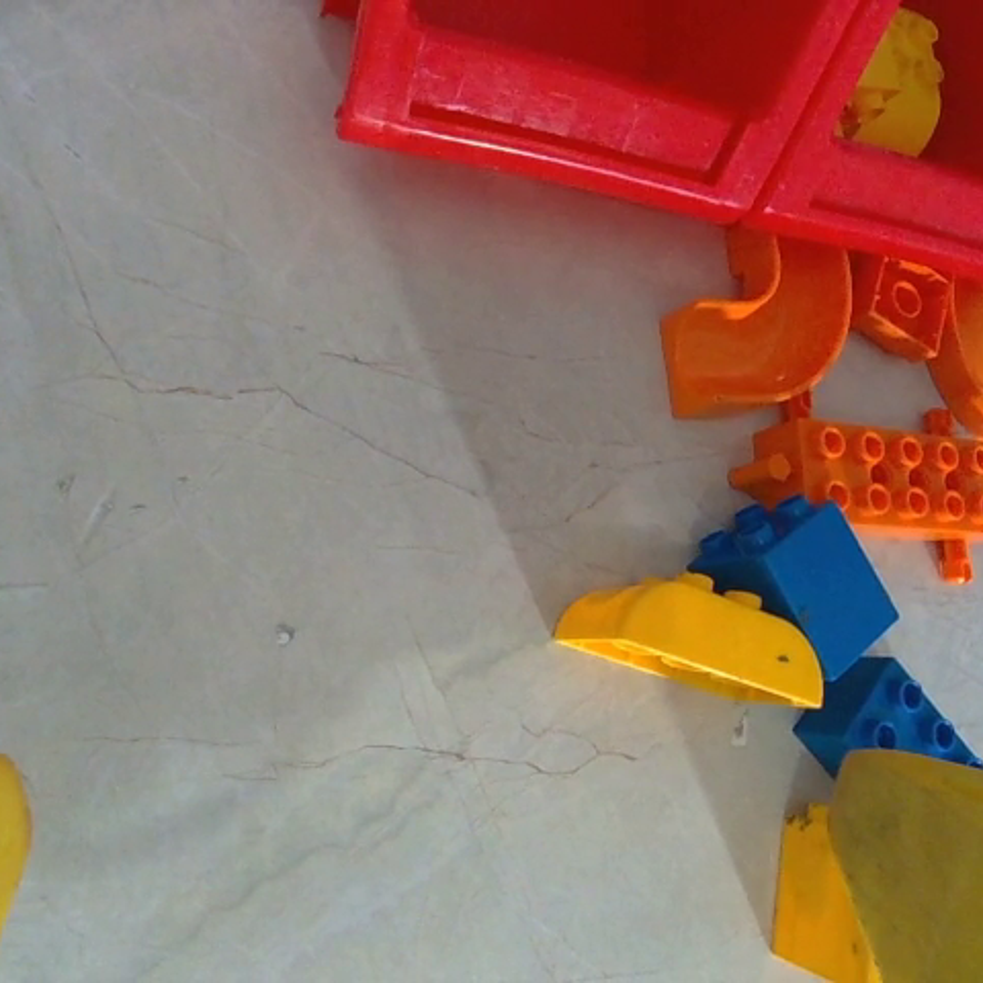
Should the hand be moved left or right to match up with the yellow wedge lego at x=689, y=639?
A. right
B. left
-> A
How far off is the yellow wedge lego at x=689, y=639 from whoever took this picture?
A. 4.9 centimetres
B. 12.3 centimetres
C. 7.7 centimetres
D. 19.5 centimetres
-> D
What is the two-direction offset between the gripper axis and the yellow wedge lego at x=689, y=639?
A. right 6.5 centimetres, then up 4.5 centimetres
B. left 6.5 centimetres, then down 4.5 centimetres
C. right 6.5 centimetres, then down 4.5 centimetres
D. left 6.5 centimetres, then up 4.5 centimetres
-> C
